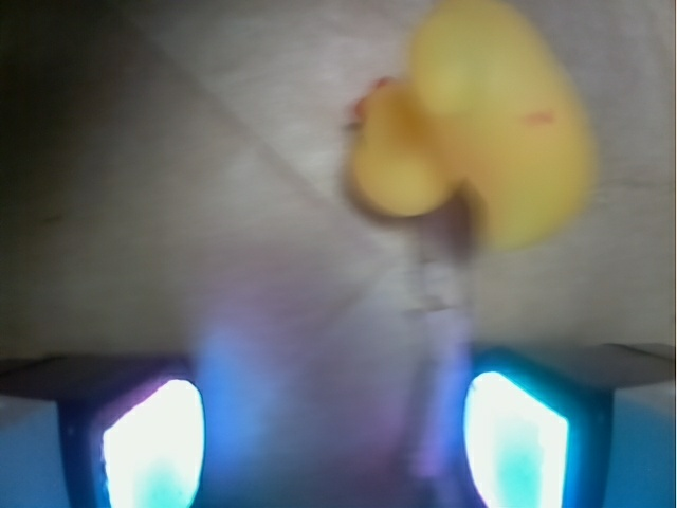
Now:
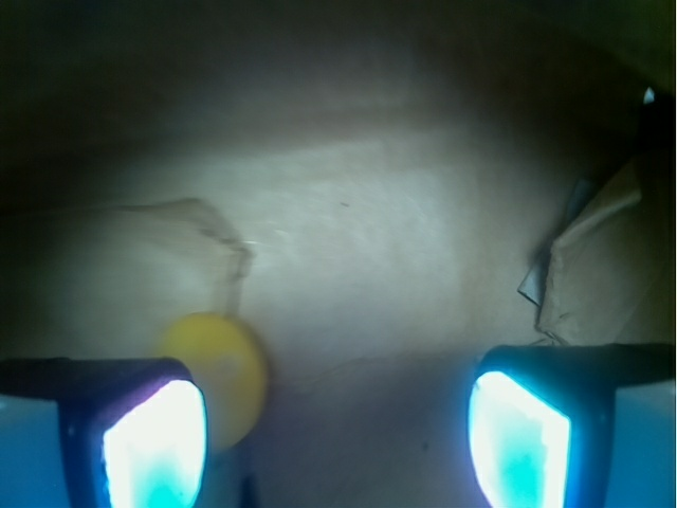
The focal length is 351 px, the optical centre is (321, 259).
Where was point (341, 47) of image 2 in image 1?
out of view
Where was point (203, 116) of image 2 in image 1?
out of view
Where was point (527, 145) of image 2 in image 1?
out of view
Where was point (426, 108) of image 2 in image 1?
out of view
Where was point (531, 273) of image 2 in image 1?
out of view
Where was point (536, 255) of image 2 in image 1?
out of view
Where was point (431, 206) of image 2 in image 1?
out of view
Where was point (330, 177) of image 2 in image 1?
out of view
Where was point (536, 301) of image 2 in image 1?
out of view
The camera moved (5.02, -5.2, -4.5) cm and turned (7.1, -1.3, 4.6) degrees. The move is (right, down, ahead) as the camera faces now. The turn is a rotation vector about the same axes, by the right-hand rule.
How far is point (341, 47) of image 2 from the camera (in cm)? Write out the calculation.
In image 1: out of view, so can't triangulate
Depth by eye ≈ 9.8 cm
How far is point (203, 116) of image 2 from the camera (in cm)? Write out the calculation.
In image 1: out of view, so can't triangulate
Depth by eye ≈ 10.7 cm
